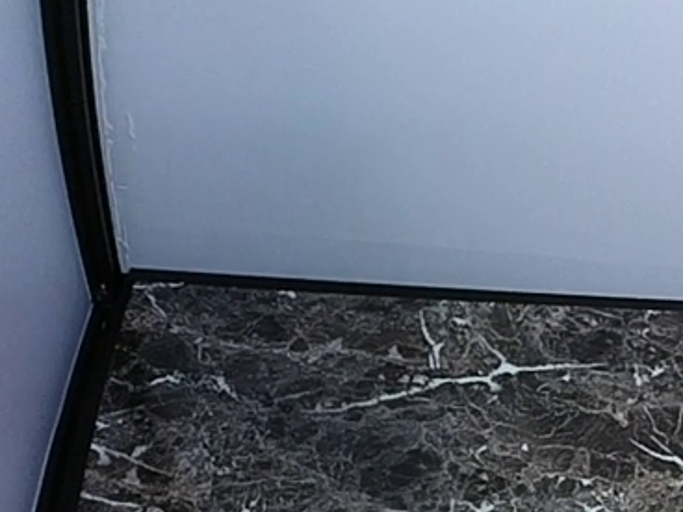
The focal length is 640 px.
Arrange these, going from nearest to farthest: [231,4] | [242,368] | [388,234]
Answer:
[231,4]
[242,368]
[388,234]

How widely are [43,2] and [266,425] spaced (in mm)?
370

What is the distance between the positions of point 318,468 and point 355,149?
26.7 cm

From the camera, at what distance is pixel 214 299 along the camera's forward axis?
0.594 meters

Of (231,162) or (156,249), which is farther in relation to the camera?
(156,249)

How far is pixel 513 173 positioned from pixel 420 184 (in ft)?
0.282

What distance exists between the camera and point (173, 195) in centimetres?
57.6

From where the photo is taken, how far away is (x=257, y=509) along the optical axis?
17.36 inches

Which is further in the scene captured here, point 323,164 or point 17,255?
point 323,164

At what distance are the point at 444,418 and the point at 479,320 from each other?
0.418 feet

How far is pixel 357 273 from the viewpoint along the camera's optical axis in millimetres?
639

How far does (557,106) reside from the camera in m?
0.518

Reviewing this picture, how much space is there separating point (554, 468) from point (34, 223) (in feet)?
1.516

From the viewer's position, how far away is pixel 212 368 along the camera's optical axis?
53.4 centimetres

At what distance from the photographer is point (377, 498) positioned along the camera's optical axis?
17.95 inches

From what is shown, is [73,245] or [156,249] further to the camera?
[156,249]

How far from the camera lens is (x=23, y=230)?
0.442 m

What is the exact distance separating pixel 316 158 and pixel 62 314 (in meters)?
0.266

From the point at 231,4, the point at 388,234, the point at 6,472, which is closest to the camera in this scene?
the point at 6,472

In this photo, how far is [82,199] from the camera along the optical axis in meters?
0.543

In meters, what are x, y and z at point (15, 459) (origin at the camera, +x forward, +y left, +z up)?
(0.426, 0.251, -0.150)

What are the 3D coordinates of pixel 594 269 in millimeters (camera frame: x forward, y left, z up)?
(642, -269, -15)

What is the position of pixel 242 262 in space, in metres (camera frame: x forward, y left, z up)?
(0.628, 0.099, -0.006)
